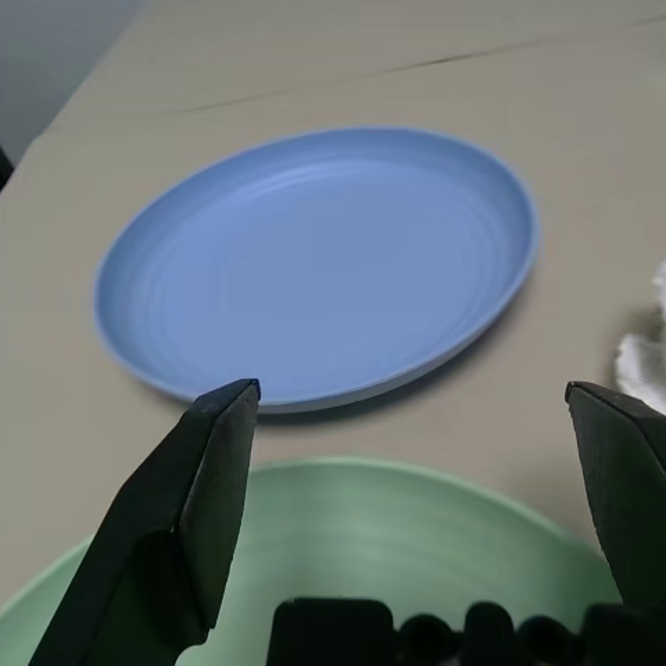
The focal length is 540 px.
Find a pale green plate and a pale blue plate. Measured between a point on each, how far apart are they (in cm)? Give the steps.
Pale green plate: pixel (418, 540), depth ≈ 15.8 cm
Pale blue plate: pixel (325, 264), depth ≈ 25.4 cm
Difference in the image plane ≈ 9.9 cm
Depth difference = 25.4 - 15.8 = 9.6 cm
Total distance = √(difference in the image plane² + depth difference²) = √(9.9² + 9.6²) = 13.8 cm
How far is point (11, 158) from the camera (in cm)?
149.1
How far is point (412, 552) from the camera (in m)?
0.156
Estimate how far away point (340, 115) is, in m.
0.379
